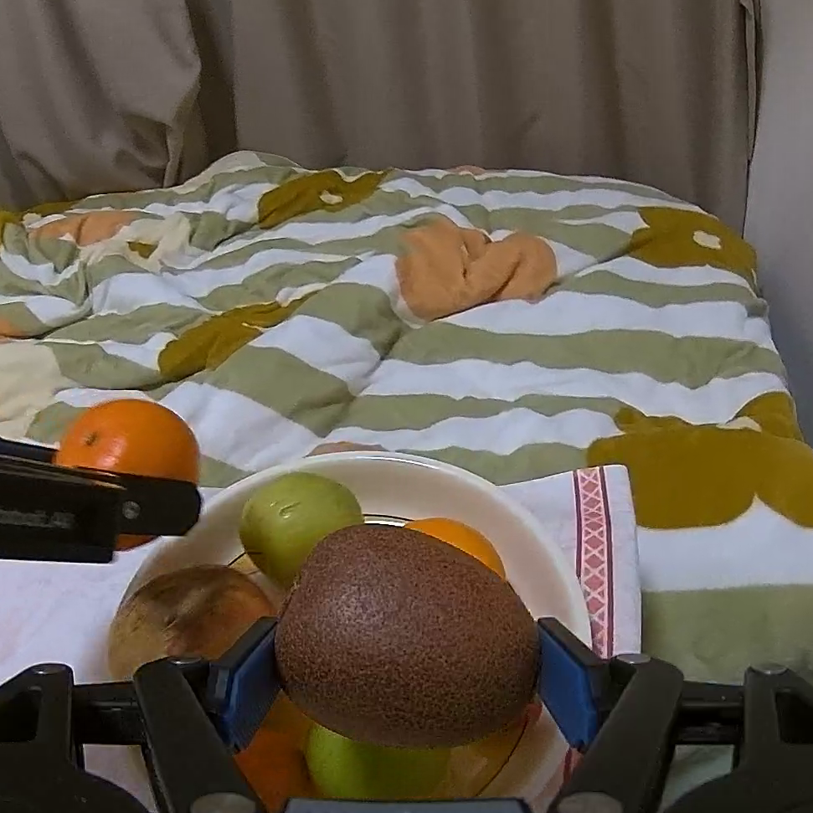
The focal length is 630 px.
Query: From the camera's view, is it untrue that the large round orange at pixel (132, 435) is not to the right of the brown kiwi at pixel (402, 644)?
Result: No.
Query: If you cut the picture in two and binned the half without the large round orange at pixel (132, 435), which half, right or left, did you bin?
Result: Right.
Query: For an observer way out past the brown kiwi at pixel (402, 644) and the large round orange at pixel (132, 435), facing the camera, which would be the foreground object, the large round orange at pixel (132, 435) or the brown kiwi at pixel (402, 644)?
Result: The large round orange.
